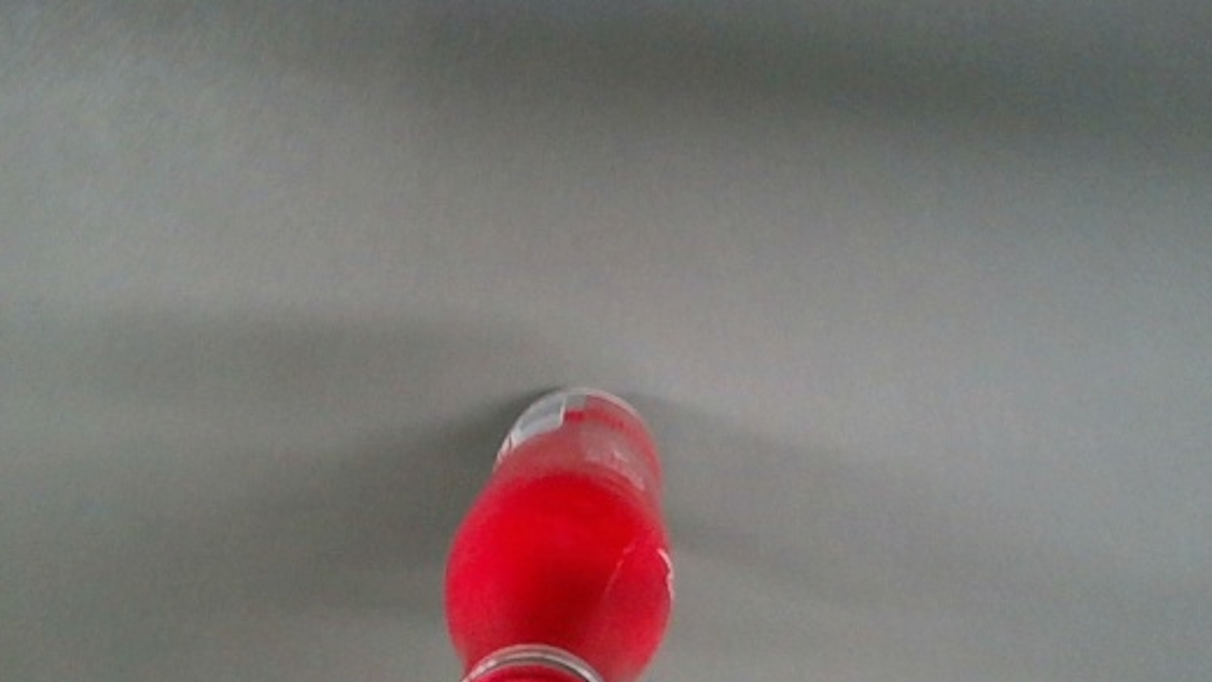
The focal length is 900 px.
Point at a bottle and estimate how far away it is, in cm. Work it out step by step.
Location: (559, 559)
Edges: (450, 626), (662, 635)
Size in pixels = √((662 − 450)² + (635 − 626)²) = 212 px
Physical size ≈ 4.2 cm
Distance = focal length × physical size ÷ size in pixels = 900 × 4.2 ÷ 212 = 17.8 cm
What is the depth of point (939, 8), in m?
0.288
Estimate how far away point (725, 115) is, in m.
0.298
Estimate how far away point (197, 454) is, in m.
0.329
